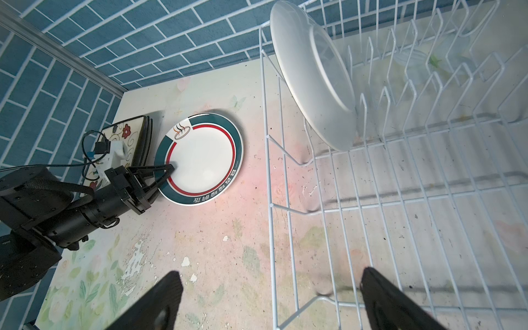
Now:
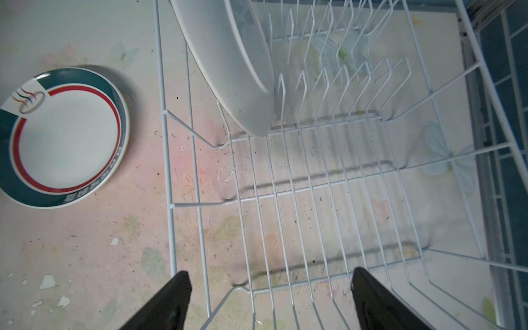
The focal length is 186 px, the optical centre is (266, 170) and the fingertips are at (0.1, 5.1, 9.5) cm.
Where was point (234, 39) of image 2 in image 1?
[320, 75]
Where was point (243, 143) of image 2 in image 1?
[325, 159]
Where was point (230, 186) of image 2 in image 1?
[314, 199]
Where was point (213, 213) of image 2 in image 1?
[299, 222]
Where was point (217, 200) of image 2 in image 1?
[302, 211]
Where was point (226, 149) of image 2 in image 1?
[310, 166]
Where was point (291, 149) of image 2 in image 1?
[377, 163]
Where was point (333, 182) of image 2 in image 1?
[432, 197]
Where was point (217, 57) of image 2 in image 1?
[307, 90]
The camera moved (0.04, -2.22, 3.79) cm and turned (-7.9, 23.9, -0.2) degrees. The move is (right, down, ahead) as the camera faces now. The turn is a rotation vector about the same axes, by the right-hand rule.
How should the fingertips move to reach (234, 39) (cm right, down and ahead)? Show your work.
Match in image 1: (320, 75)
Lens distortion: small
With the camera's turn undone = (320, 75) rotated by (7.9, -23.9, 0.2) degrees = (242, 44)
Disparity in x = 242 - 234 = 8 px, too small to triangulate
Estimated depth ~ 15.8 cm
Right of the camera ~ -2.7 cm
Down from the camera ~ -10.4 cm
Offset = (right, down, depth) - fingertips = (-2.7, -10.4, 15.8) - (0.1, 5.1, 9.5) = (-2.8, -15.5, 6.3) cm
If I closed now, would that point be between the fingertips? no
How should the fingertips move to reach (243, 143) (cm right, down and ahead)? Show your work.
Match in image 1: (325, 159)
Lens distortion: small
With the camera's turn undone = (325, 159) rotated by (7.9, -23.9, 0.2) degrees = (246, 134)
Disparity in y = 134 - 143 = -9 px, too small to triangulate
Estimated depth ~ 29.7 cm
Right of the camera ~ -3.7 cm
Down from the camera ~ -4.1 cm
Offset = (right, down, depth) - fingertips = (-3.7, -4.1, 29.7) - (0.1, 5.1, 9.5) = (-3.8, -9.2, 20.2) cm
If I closed now, would that point be between the fingertips? no
